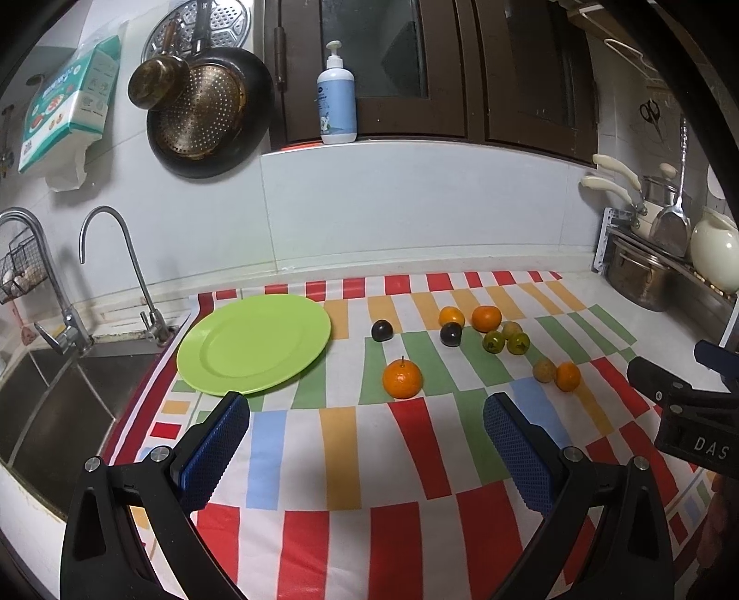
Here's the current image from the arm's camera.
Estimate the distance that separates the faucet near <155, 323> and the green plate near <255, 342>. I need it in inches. 8.2in.
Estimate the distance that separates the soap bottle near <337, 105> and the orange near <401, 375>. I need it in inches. 15.7in.
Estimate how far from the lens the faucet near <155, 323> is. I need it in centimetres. 38.4cm.
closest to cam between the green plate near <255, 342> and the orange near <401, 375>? The orange.
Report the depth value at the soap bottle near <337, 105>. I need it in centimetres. 35.0cm.
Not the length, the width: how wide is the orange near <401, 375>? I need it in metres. 0.039m.
